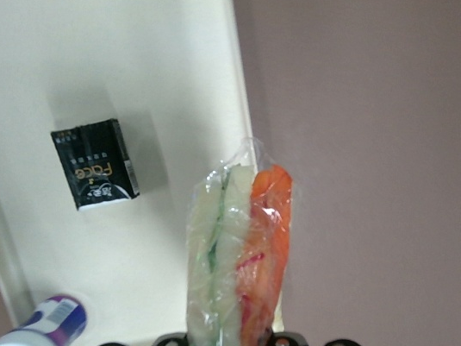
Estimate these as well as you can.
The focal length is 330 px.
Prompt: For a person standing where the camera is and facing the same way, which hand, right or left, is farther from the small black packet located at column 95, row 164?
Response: right

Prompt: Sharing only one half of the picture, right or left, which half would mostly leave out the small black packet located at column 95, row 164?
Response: right

